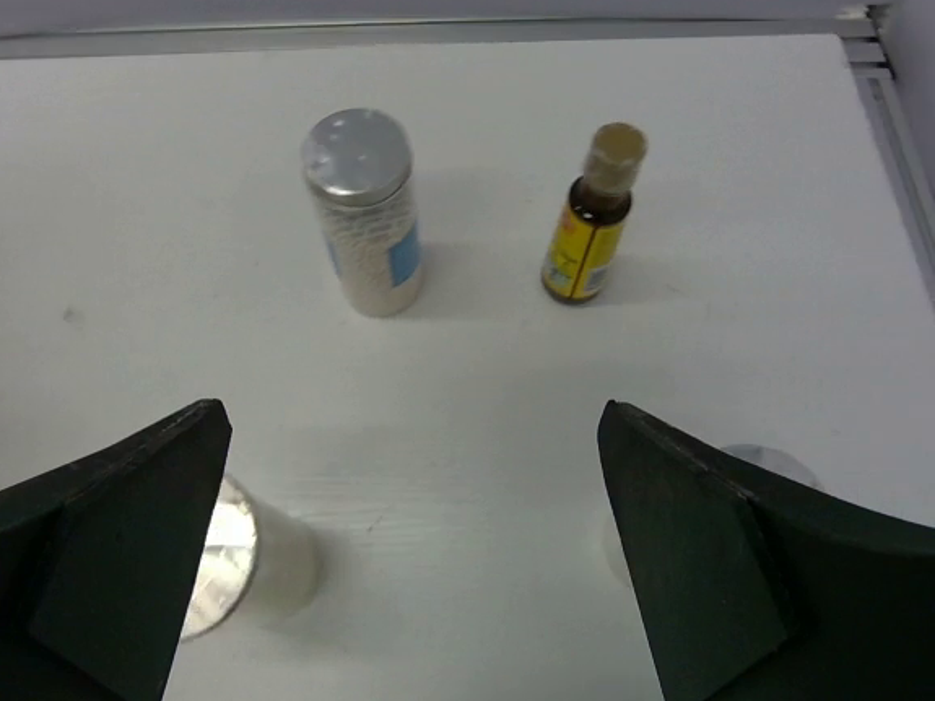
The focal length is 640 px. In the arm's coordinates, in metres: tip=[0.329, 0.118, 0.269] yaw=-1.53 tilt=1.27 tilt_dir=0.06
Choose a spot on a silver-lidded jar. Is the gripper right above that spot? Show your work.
Silver-lidded jar: at (355, 152)
Going straight down, the gripper lands at: (437, 535)
Error right in the picture: about -0.037 m
Error up in the picture: about 0.175 m
Picture right, in the arm's axes = (cos(yaw), sin(yaw)) = (cos(-1.53), sin(-1.53)) = (0.041, -0.999)
Picture up, in the arm's axes = (-sin(yaw), cos(yaw)) = (0.999, 0.041)
Move = error right * picture right + error up * picture up = -0.037 * (0.041, -0.999) + 0.175 * (0.999, 0.041) = (0.173, 0.044) m
Target = tip + move = (0.329, 0.118) + (0.173, 0.044) = (0.502, 0.162) m
Length of the move = sqrt(0.173^2 + 0.044^2) = 0.179 m
Lined up (within 0.02 m)? 0.179 >= 0.02, so no
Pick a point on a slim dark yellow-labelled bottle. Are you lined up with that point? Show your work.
Slim dark yellow-labelled bottle: at (597, 208)
Going straight down, the gripper lands at: (437, 535)
Error right in the picture: about 0.094 m
Error up in the picture: about 0.161 m
Picture right, in the arm's axes = (cos(yaw), sin(yaw)) = (cos(-1.53), sin(-1.53)) = (0.041, -0.999)
Picture up, in the arm's axes = (-sin(yaw), cos(yaw)) = (0.999, 0.041)
Move = error right * picture right + error up * picture up = 0.094 * (0.041, -0.999) + 0.161 * (0.999, 0.041) = (0.165, -0.087) m
Target = tip + move = (0.329, 0.118) + (0.165, -0.087) = (0.494, 0.031) m
Length of the move = sqrt(0.165^2 + (-0.087)^2) = 0.187 m
Lined up (within 0.02 m)? 0.187 >= 0.02, so no
